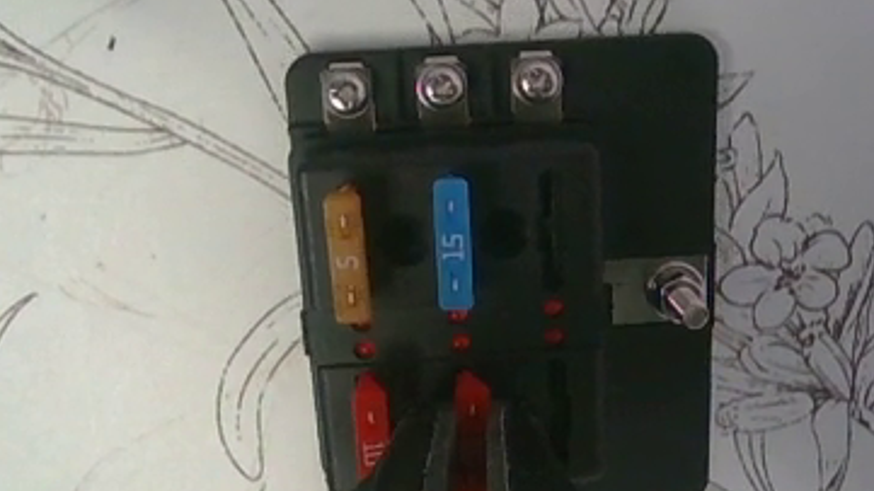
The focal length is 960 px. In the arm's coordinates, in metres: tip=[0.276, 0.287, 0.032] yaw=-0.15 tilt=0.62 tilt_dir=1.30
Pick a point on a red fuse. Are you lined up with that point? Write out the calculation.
Red fuse: pixel (371, 407)
Going straight down, the gripper lands at: (443, 425)
Gap right in the image: about -0.011 m
Gap up in the image: about 0.002 m
Image right, in the arm's axes = (cos(yaw), sin(yaw)) = (cos(-0.15), sin(-0.15)) = (0.989, -0.149)
Image up, in the arm's axes = (-sin(yaw), cos(yaw)) = (0.149, 0.989)
Move = gap right * image right + gap up * image up = -0.011 * (0.989, -0.149) + 0.002 * (0.149, 0.989) = (-0.011, 0.004) m
New position = tip + move = (0.276, 0.287) + (-0.011, 0.004) = (0.265, 0.291) m
Distance to move = sqrt((-0.011)^2 + 0.004^2) = 0.012 m
Lined up (within 0.02 m)? 0.012 < 0.02, so yes
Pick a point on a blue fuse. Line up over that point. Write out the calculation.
Blue fuse: pixel (453, 197)
Going straight down, the gripper lands at: (443, 425)
Gap right in the image: about 0.002 m
Gap up in the image: about 0.036 m
Image right, in the arm's axes = (cos(yaw), sin(yaw)) = (cos(-0.15), sin(-0.15)) = (0.989, -0.149)
Image up, in the arm's axes = (-sin(yaw), cos(yaw)) = (0.149, 0.989)
Move = gap right * image right + gap up * image up = 0.002 * (0.989, -0.149) + 0.036 * (0.149, 0.989) = (0.007, 0.035) m
New position = tip + move = (0.276, 0.287) + (0.007, 0.035) = (0.283, 0.322) m
Distance to move = sqrt(0.007^2 + 0.035^2) = 0.036 m
Lined up before the move (within 0.02 m)? 0.036 >= 0.02, so no
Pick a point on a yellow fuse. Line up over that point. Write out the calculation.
Yellow fuse: pixel (340, 206)
Going straight down, the gripper lands at: (443, 425)
Gap right in the image: about -0.014 m
Gap up in the image: about 0.034 m
Image right, in the arm's axes = (cos(yaw), sin(yaw)) = (cos(-0.15), sin(-0.15)) = (0.989, -0.149)
Image up, in the arm's axes = (-sin(yaw), cos(yaw)) = (0.149, 0.989)
Move = gap right * image right + gap up * image up = -0.014 * (0.989, -0.149) + 0.034 * (0.149, 0.989) = (-0.009, 0.036) m
New position = tip + move = (0.276, 0.287) + (-0.009, 0.036) = (0.267, 0.323) m
Distance to move = sqrt((-0.009)^2 + 0.036^2) = 0.037 m
Lined up before the move (within 0.02 m)? 0.037 >= 0.02, so no
